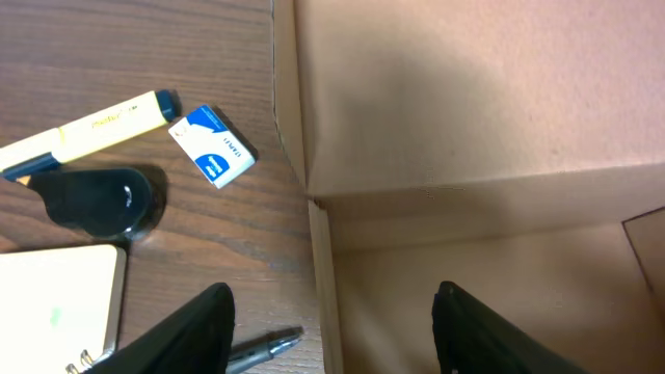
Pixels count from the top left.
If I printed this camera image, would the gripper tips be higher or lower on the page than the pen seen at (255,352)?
Higher
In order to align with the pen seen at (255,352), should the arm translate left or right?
left
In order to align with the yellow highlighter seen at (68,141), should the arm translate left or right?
left
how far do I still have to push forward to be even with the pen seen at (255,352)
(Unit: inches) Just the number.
2.3
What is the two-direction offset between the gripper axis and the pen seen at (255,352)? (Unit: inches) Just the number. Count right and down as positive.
-1.6, 3.5
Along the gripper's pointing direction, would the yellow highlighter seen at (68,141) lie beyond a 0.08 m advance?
Yes
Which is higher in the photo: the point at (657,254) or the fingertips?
The point at (657,254)
